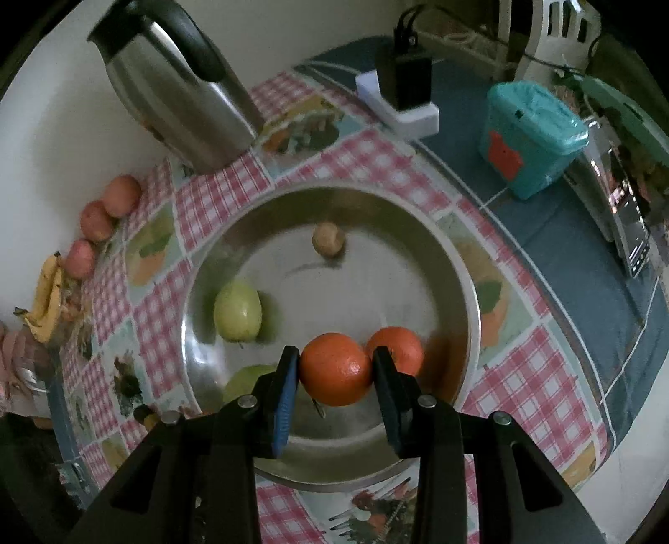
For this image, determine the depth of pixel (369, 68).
The picture puts pixel (369, 68) at a depth of 27.0 cm.
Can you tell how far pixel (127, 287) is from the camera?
From the lens, pixel (127, 287) is about 27.2 cm away.
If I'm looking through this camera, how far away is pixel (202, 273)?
The distance from the camera to pixel (202, 273) is 20.5 cm.
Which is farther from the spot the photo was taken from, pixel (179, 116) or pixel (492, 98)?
Comparing how far pixel (179, 116) and pixel (492, 98) are from the camera, the farther is pixel (179, 116).
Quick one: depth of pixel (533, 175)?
The distance between the lens and pixel (533, 175) is 14.4 cm.
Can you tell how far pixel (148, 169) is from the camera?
The camera is separated from pixel (148, 169) by 33.5 cm.
